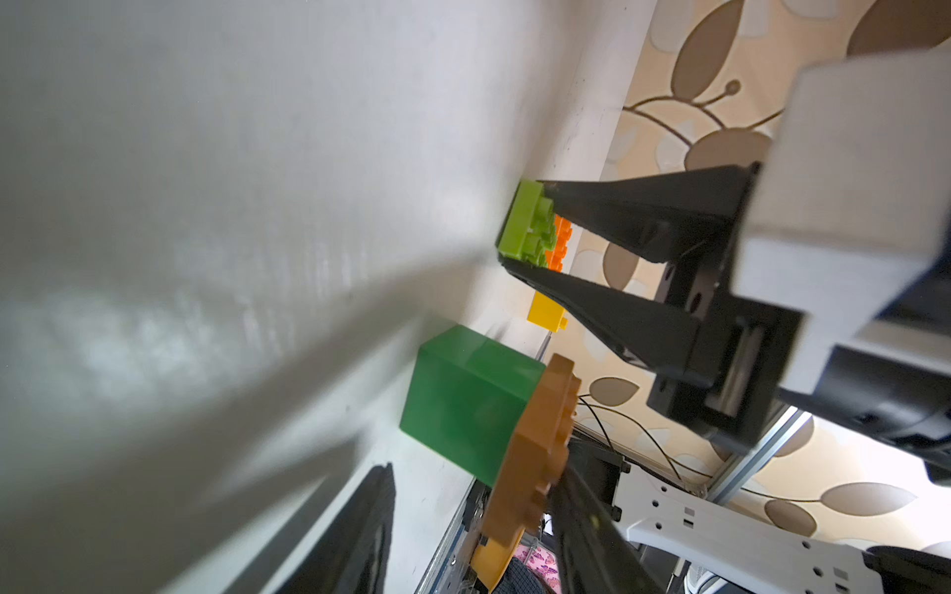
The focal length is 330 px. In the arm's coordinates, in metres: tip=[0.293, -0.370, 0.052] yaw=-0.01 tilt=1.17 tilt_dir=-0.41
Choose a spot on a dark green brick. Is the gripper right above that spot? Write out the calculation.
Dark green brick: at (463, 401)
Where the gripper would land: (381, 433)
Gap right in the image ≈ 0.018 m
Gap up in the image ≈ 0.005 m
Image right, in the arm's axes = (cos(yaw), sin(yaw)) = (cos(-0.01), sin(-0.01)) = (1.000, -0.010)
Image up, in the arm's axes = (-sin(yaw), cos(yaw)) = (0.010, 1.000)
Move = gap right · image right + gap up · image up = 0.018 · (1.000, -0.010) + 0.005 · (0.010, 1.000) = (0.018, 0.005) m
New position = tip + move = (0.293, -0.370) + (0.018, 0.005) = (0.311, -0.365) m
Length of the move = √(0.018² + 0.005²) = 0.019 m
Lined up (within 0.02 m)? 0.019 < 0.02, so yes
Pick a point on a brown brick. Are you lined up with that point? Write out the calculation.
Brown brick: at (535, 442)
Where the gripper would land: (381, 433)
Gap right in the image ≈ 0.007 m
Gap up in the image ≈ 0.026 m (measured in the arm's xy plane; from this camera angle, the point appears below the landing spot)
Image right, in the arm's axes = (cos(yaw), sin(yaw)) = (cos(-0.01), sin(-0.01)) = (1.000, -0.010)
Image up, in the arm's axes = (-sin(yaw), cos(yaw)) = (0.010, 1.000)
Move = gap right · image right + gap up · image up = 0.007 · (1.000, -0.010) + 0.026 · (0.010, 1.000) = (0.007, 0.026) m
New position = tip + move = (0.293, -0.370) + (0.007, 0.026) = (0.300, -0.344) m
Length of the move = √(0.007² + 0.026²) = 0.027 m
Lined up (within 0.02 m)? 0.027 ≥ 0.02, so no
